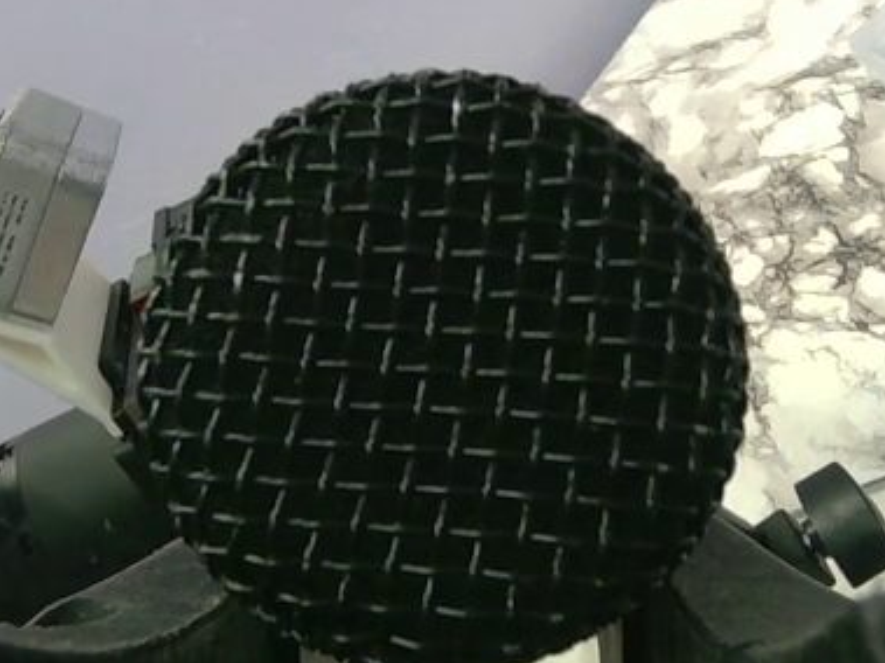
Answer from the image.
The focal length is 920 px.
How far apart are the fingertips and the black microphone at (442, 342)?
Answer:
0.075 metres
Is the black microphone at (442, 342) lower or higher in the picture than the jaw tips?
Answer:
higher
